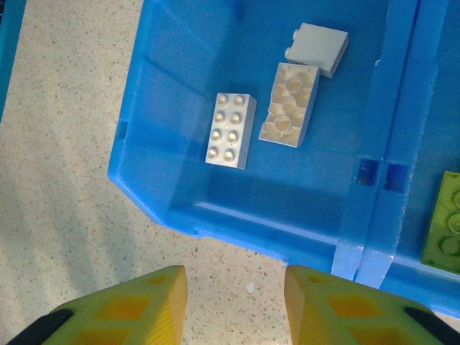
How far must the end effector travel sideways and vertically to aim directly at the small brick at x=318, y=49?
right by 2.6 inches / up by 2.5 inches
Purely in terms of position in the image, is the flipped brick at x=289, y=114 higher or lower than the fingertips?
higher
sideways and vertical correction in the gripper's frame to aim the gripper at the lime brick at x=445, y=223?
right by 5.5 inches / down by 1.5 inches
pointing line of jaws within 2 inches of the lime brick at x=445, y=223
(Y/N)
N
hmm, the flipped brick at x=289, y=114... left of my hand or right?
right
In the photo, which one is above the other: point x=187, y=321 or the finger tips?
the finger tips
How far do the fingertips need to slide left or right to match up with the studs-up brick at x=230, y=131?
left by 0.1 inches
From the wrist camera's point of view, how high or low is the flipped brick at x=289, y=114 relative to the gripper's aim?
up by 0.7 inches
